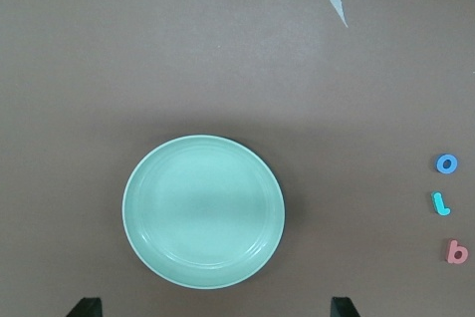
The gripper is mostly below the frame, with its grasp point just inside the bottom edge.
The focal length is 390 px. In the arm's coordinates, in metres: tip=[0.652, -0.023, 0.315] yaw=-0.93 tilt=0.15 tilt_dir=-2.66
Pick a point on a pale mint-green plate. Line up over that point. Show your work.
Pale mint-green plate: at (204, 212)
Where the gripper would land: (239, 150)
Gap right in the picture ≈ -0.046 m
Gap up in the picture ≈ -0.082 m
Picture right, in the arm's axes = (cos(yaw), sin(yaw)) = (cos(-0.93), sin(-0.93)) = (0.598, -0.802)
Picture up, in the arm's axes = (-sin(yaw), cos(yaw)) = (0.802, 0.598)
Move = gap right × picture right + gap up × picture up = -0.046 × (0.598, -0.802) + (-0.082) × (0.802, 0.598) = (-0.093, -0.012) m
Target = tip + move = (0.652, -0.023) + (-0.093, -0.012) = (0.559, -0.035) m
Length of the move = √((-0.093)² + (-0.012)²) = 0.094 m
Lined up before moving (within 0.02 m)? 0.094 ≥ 0.02, so no
